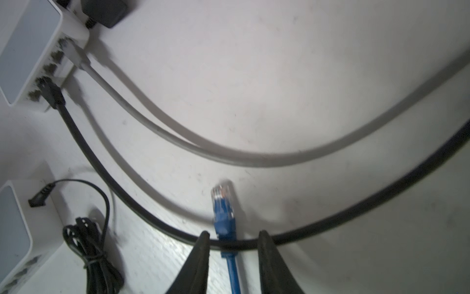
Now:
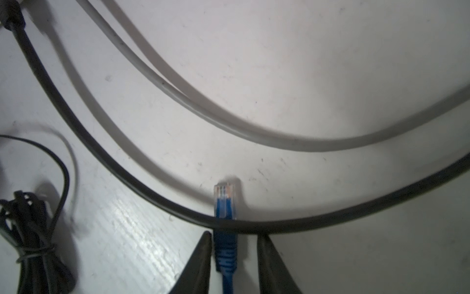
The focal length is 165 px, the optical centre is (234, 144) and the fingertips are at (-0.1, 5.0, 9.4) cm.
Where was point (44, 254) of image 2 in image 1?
[100, 260]
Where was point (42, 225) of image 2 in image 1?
[96, 240]
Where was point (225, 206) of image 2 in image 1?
[220, 205]
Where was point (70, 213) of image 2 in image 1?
[113, 228]
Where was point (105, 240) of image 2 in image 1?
[139, 245]
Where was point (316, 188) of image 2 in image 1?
[296, 177]
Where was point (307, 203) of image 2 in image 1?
[290, 192]
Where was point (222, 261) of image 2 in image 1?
[224, 249]
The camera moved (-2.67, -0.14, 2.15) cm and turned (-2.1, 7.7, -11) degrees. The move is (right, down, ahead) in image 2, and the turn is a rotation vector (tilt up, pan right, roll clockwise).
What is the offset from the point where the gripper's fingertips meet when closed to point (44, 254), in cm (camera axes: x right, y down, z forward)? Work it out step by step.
Match in image 1: (100, 260)
Lens distortion: small, but non-square pixels can throw off triangulation
Estimated depth ≈ 9.4 cm
Right of the camera ≈ -10.8 cm
Down from the camera ≈ 5.9 cm
From the fingertips = (right, down, depth) - fingertips = (-10.8, 5.9, 9.4) - (-0.1, 5.0, 9.4) = (-10.7, 0.9, 0.0) cm
Is that point where the fingertips would close? no
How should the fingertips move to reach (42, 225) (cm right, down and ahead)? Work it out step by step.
Match in image 1: (96, 240)
Lens distortion: small, but non-square pixels can throw off triangulation
Estimated depth ≈ 9.9 cm
Right of the camera ≈ -11.5 cm
Down from the camera ≈ 4.6 cm
From the fingertips = (right, down, depth) - fingertips = (-11.5, 4.6, 9.9) - (-0.1, 5.0, 9.4) = (-11.4, -0.4, 0.5) cm
Is that point where the fingertips would close? no
